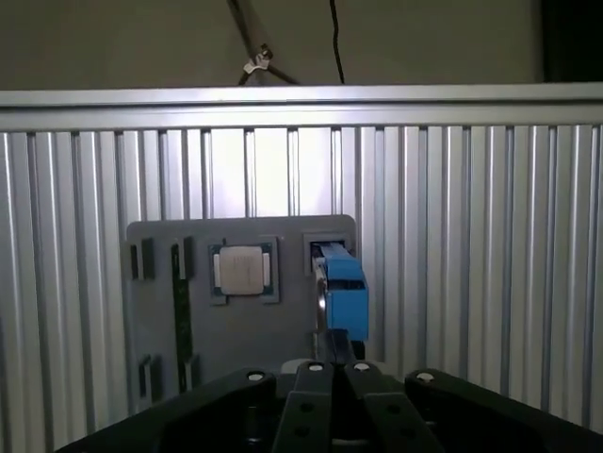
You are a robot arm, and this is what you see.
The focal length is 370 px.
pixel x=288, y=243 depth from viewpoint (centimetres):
33.3
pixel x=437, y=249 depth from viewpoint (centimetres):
34.4
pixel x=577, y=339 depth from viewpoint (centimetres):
35.0
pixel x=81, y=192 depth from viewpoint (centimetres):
34.1
